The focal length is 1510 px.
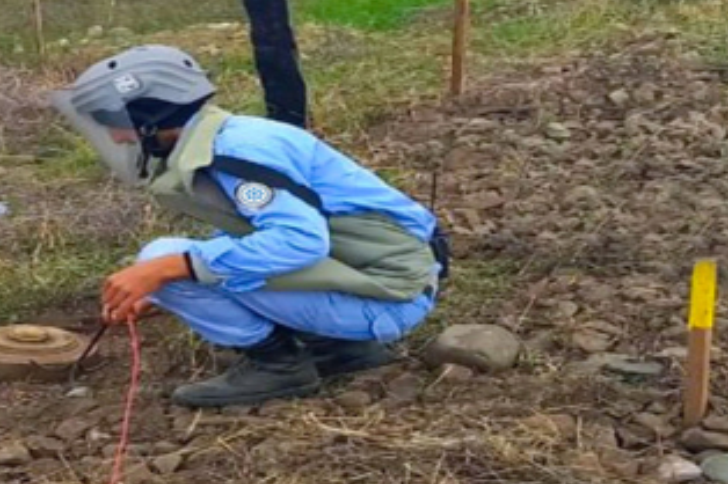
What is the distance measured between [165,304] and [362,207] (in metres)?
0.60

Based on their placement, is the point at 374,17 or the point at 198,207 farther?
the point at 374,17

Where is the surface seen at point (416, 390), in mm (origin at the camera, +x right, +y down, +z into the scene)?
(141, 409, 4244)

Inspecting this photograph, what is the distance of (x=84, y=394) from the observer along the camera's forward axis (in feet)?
14.4

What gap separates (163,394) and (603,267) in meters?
1.71

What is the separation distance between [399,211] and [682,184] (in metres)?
2.40

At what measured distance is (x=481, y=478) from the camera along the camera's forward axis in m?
3.69

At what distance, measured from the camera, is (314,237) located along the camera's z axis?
12.4ft

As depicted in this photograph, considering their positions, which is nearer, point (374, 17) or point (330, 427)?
point (330, 427)

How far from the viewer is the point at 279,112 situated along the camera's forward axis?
5973 mm

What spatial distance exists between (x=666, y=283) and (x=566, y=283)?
0.32 metres

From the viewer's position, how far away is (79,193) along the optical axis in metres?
6.18

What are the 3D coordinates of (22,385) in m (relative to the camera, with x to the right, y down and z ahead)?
(-1.02, 0.43, 4.46)

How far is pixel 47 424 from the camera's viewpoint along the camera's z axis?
4.18m

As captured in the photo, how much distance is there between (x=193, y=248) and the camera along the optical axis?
3901mm

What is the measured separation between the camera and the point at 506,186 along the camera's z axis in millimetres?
6218

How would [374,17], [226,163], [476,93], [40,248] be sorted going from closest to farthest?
[226,163] → [40,248] → [476,93] → [374,17]

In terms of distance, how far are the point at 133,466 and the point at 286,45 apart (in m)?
2.41

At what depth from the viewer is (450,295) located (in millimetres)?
5024

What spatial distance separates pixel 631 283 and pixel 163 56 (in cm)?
200

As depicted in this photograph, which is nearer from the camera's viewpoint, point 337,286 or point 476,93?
point 337,286

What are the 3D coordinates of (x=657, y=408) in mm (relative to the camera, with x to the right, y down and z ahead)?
(770, 438, 4130)

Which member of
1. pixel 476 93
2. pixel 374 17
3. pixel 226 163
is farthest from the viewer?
pixel 374 17
